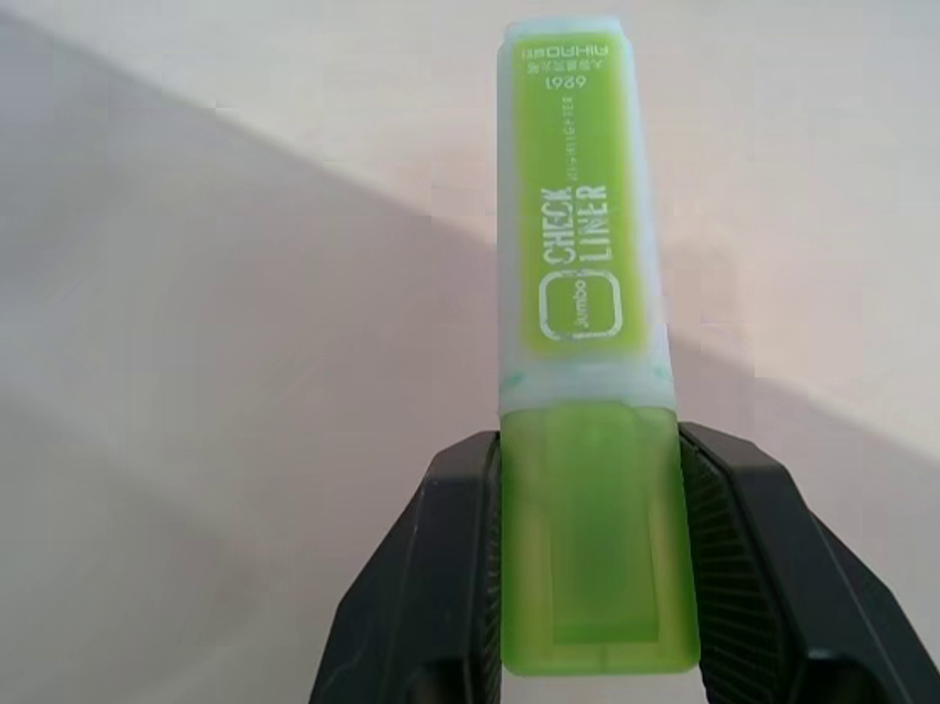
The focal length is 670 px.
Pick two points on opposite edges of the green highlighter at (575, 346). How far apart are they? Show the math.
Actual size ≈ 2.3 cm
Edge pixels: (501, 347), (668, 346)
Apparent size = √((668 - 501)² + (347 - 346)²) = 167 px
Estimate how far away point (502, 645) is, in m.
0.08
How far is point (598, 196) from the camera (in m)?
0.10
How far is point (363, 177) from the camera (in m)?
0.16
